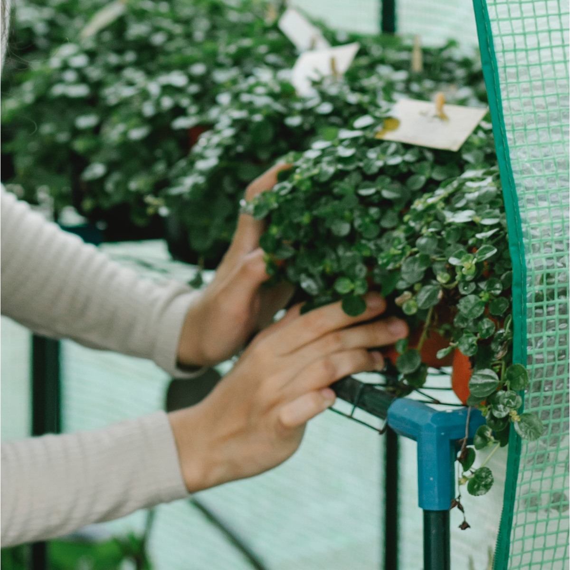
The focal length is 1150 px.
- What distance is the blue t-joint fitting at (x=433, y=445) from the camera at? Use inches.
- 28.3 in
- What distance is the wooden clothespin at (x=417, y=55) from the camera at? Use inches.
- 46.1 in
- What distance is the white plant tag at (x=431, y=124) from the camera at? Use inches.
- 34.7 in
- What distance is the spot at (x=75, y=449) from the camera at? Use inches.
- 35.2 in
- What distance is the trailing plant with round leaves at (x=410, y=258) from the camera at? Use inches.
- 29.8 in
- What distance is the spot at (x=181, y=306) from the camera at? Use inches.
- 40.7 in
